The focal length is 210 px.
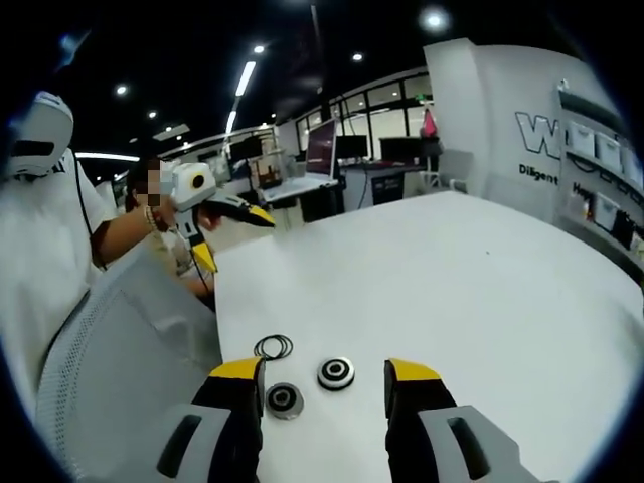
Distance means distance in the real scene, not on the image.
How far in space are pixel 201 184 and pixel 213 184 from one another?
25 millimetres

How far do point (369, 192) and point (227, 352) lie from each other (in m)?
2.15

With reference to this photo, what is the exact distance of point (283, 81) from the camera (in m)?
2.91

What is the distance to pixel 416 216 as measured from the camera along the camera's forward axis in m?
0.66

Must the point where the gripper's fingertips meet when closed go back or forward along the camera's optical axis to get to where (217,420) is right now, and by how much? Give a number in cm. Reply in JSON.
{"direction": "back", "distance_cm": 7.7}

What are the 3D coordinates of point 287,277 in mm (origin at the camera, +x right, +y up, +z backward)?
(-76, -42, -429)

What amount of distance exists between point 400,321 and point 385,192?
2166 mm

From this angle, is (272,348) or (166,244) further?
(166,244)

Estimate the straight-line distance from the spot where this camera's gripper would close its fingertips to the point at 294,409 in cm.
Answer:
11.2

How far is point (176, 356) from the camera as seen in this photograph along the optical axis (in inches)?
8.40

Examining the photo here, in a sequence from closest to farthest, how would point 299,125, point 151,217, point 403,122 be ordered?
point 151,217, point 403,122, point 299,125

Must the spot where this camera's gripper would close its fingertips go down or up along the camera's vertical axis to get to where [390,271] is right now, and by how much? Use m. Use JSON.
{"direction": "up", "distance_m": 0.033}

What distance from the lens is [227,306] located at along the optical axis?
363mm

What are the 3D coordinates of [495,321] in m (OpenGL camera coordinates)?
(0.264, -0.100, -0.240)

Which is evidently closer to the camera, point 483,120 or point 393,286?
point 393,286

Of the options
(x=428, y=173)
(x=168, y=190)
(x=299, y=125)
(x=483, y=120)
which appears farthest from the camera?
(x=299, y=125)

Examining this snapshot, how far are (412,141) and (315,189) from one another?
2.73m

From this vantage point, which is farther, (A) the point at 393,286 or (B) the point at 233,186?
(B) the point at 233,186

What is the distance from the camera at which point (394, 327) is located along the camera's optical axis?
0.28m

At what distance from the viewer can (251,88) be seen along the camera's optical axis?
2858 mm

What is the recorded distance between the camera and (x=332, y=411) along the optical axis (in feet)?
0.60

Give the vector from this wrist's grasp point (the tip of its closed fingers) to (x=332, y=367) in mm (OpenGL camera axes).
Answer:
(5, -63, -91)

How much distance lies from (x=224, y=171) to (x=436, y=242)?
539.9 cm

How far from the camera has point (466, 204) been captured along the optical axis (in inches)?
29.81

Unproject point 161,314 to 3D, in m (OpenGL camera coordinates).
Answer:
(-0.234, -0.083, -0.232)

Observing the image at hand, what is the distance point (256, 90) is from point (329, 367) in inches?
178.93

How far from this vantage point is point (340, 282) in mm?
394
